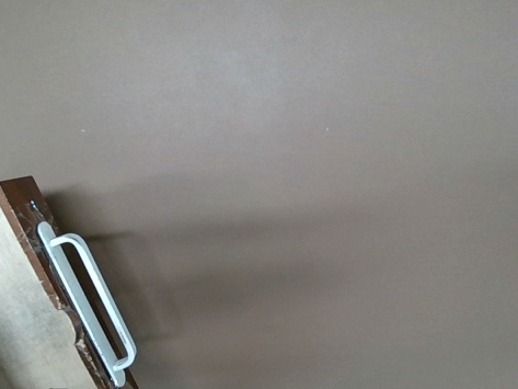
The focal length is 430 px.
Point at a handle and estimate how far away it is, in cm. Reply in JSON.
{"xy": [114, 365], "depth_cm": 49.6}
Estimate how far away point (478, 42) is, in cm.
53.8
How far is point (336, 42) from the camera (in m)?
0.542
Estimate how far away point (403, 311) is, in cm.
64.4
